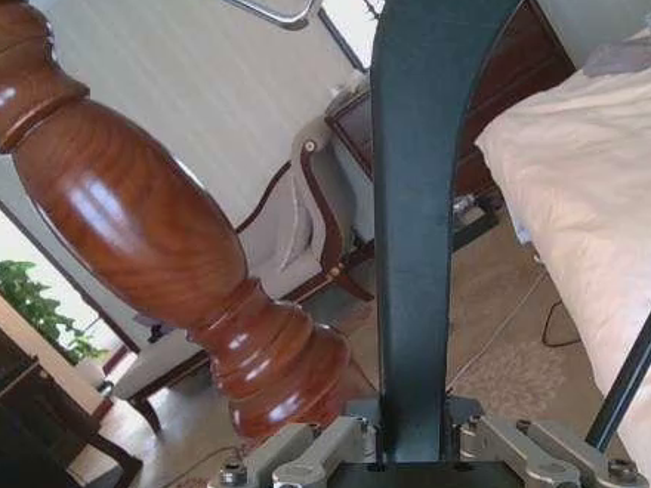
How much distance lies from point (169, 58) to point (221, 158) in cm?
63.4

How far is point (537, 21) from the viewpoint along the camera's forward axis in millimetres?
2737

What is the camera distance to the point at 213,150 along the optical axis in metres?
3.680

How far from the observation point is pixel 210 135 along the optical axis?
3651 millimetres

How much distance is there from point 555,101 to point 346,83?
2055mm

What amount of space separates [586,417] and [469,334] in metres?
0.722

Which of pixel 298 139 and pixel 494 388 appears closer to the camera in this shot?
pixel 494 388

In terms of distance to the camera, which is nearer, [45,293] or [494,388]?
[494,388]

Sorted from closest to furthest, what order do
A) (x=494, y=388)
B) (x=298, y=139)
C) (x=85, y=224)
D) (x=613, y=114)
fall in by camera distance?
(x=85, y=224)
(x=613, y=114)
(x=494, y=388)
(x=298, y=139)

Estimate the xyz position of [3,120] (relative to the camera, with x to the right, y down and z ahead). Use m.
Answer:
(-0.155, -0.059, 0.301)

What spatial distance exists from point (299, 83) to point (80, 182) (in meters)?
3.292

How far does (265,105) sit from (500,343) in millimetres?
2235

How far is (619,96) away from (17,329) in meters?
4.727

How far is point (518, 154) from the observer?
3.959 feet

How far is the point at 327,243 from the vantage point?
2.973m

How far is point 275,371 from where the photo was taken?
340 mm

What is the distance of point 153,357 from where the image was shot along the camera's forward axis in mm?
3375

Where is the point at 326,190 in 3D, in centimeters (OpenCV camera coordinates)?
(1.3, -26.9, 298.1)

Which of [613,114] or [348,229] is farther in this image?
[348,229]

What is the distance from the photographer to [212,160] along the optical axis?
3.702m

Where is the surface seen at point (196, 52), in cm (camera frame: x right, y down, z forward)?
(-73.3, -109.9, 350.3)

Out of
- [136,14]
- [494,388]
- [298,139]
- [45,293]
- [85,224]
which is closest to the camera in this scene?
[85,224]

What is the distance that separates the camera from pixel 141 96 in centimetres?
363.9
